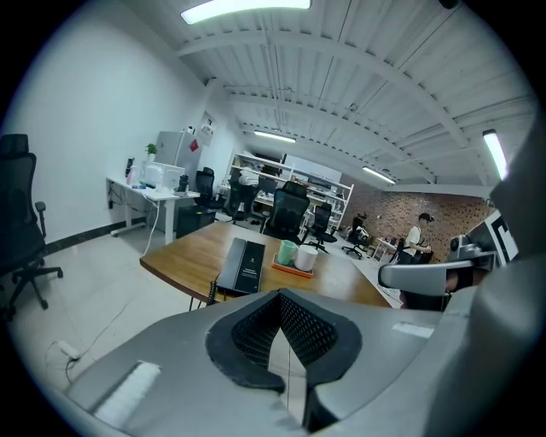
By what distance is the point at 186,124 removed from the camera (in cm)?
164.0

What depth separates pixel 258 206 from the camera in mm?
3803

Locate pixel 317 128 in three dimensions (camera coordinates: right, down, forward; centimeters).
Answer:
(101.2, -215.4, 258.4)

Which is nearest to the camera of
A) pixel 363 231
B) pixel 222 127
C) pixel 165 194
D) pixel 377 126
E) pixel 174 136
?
pixel 165 194

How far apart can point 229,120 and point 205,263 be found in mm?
3612

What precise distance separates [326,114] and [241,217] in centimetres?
247.1

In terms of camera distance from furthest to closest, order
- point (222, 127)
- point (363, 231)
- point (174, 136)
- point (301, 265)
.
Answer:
point (363, 231) > point (222, 127) > point (174, 136) > point (301, 265)

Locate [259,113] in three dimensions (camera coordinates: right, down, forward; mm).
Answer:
(-372, -2621, 2653)

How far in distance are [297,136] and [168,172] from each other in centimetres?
350.1

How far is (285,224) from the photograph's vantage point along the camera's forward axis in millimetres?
1658

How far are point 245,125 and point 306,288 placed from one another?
4468mm

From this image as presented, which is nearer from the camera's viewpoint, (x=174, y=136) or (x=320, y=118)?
(x=174, y=136)

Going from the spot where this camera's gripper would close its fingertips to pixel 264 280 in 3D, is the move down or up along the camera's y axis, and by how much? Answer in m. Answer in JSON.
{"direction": "down", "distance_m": 0.153}

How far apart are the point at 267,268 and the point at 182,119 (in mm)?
2577

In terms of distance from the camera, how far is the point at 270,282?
1.348ft

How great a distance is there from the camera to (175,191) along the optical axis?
1.00 m

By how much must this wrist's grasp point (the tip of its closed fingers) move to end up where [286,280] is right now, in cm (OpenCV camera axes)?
(3.4, 16.9, 33.4)

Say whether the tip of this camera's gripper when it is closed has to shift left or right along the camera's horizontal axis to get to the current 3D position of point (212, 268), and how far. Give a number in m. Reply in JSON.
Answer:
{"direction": "left", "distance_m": 0.208}

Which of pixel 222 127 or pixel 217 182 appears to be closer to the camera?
pixel 222 127

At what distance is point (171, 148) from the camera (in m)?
1.28

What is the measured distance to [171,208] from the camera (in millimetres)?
1044

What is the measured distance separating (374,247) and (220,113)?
532.1 centimetres

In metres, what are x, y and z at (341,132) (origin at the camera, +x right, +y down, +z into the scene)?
(1.488, -1.940, 2.361)

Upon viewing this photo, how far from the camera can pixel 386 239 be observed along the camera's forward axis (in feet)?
8.48

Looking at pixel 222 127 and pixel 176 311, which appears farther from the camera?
pixel 222 127

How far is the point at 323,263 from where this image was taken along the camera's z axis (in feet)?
2.15

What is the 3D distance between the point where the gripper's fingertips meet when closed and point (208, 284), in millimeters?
304
